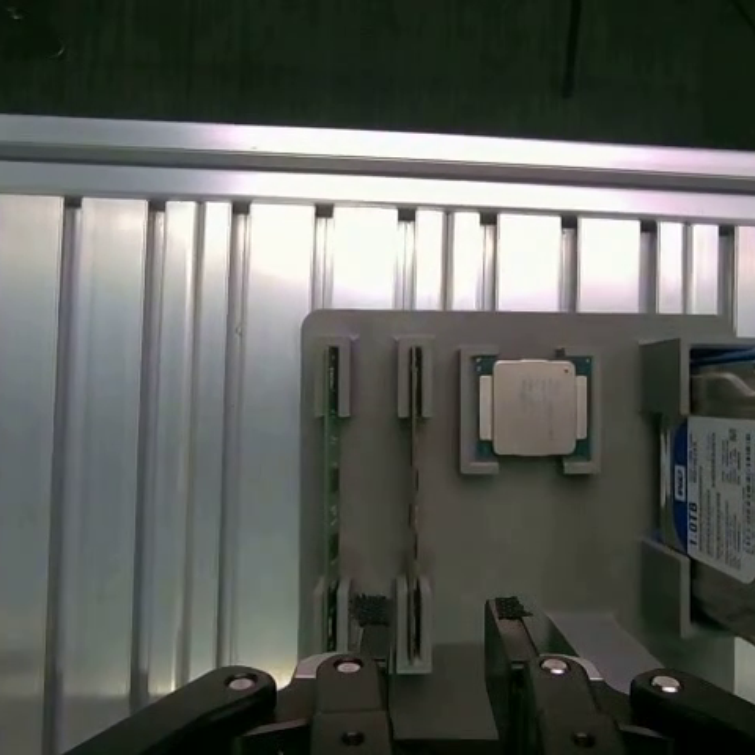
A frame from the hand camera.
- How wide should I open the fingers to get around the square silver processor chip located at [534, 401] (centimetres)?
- 3.9cm
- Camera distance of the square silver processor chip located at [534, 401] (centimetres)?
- 27.8cm
